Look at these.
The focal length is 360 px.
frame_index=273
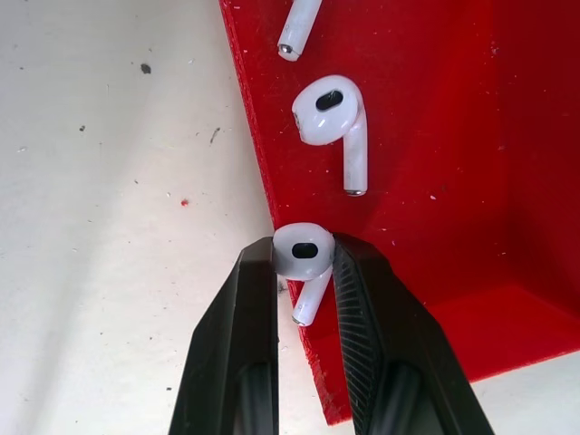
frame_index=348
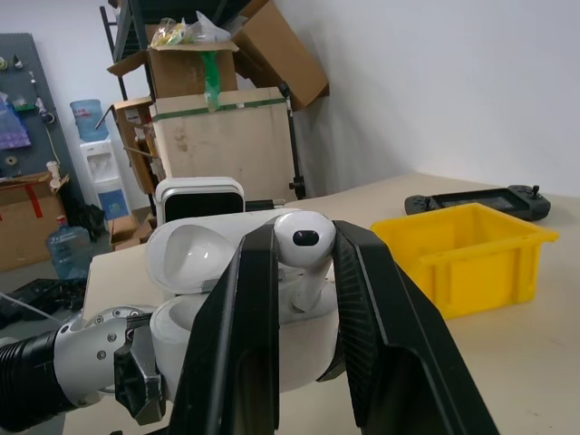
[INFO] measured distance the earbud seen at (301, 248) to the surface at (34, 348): 9.1 inches.
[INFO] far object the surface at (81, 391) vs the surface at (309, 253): The surface at (81, 391).
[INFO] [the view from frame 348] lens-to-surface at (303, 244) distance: 3.7 inches.
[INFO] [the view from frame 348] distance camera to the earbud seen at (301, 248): 3.7 inches.
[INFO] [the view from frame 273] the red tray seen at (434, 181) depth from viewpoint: 4.8 inches.
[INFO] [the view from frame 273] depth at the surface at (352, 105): 3.9 inches.
